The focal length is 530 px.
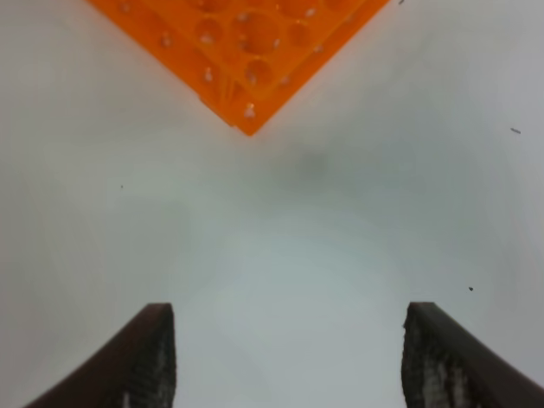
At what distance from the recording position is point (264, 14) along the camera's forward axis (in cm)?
31.7

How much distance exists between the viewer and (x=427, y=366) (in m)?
0.105

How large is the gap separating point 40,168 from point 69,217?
1.38 inches

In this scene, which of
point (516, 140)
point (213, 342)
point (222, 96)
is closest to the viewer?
point (213, 342)

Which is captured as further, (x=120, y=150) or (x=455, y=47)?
(x=455, y=47)

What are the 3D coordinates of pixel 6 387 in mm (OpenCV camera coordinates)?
(-134, 93, 268)

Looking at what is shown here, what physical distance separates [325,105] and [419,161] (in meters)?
0.074

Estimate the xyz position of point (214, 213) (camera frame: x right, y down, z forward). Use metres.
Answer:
(-0.034, 0.005, 0.318)

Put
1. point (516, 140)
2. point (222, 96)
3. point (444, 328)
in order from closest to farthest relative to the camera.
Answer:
1. point (444, 328)
2. point (222, 96)
3. point (516, 140)

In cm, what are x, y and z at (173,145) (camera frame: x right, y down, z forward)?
(-6.1, -3.6, 32.9)

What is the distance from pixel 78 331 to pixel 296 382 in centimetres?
12.1

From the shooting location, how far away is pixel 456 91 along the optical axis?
0.389m

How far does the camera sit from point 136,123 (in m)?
0.331

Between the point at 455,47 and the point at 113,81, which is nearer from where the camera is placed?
the point at 113,81

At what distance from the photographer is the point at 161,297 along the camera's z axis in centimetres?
29.6

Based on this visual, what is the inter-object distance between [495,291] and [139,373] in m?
0.293

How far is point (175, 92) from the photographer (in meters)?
0.344

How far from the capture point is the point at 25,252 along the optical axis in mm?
292

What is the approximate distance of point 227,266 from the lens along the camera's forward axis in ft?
1.006

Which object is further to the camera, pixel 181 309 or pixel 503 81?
pixel 503 81

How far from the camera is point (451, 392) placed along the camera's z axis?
0.094m

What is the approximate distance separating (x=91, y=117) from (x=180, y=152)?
0.058m

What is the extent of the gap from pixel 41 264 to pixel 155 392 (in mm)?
215
